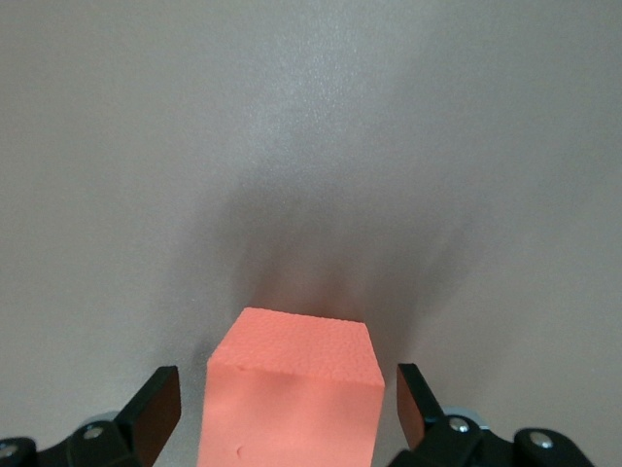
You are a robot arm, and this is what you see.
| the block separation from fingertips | 0.040 meters |
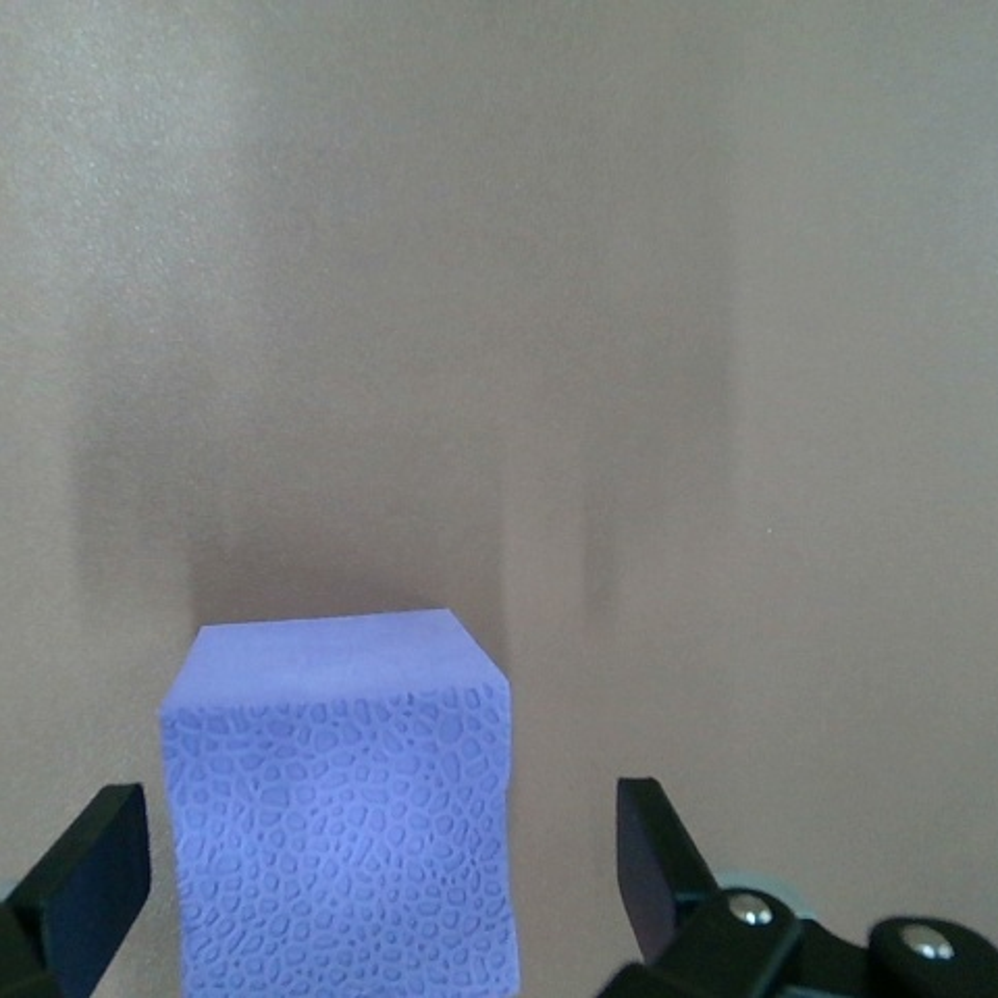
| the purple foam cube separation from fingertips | 0.033 meters |
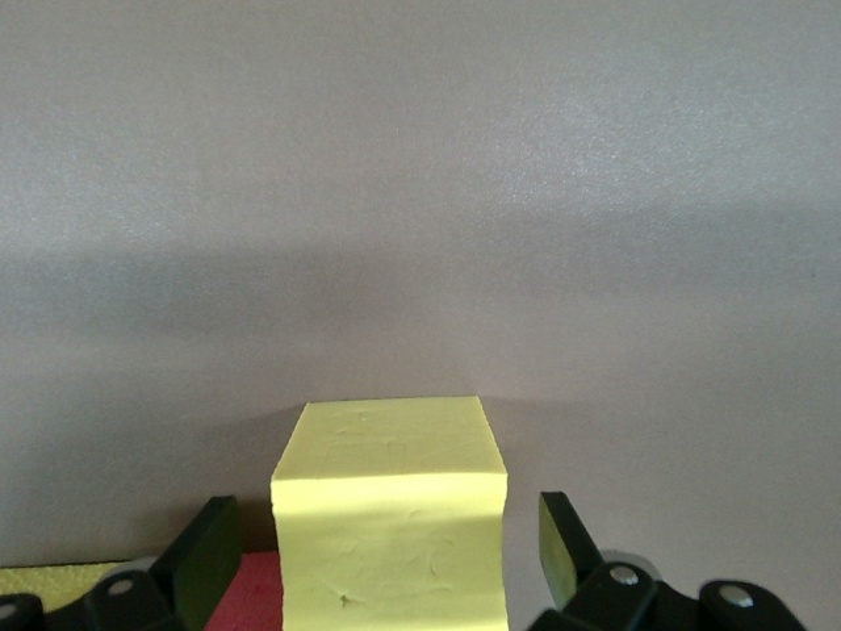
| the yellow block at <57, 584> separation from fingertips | 0.137 meters |
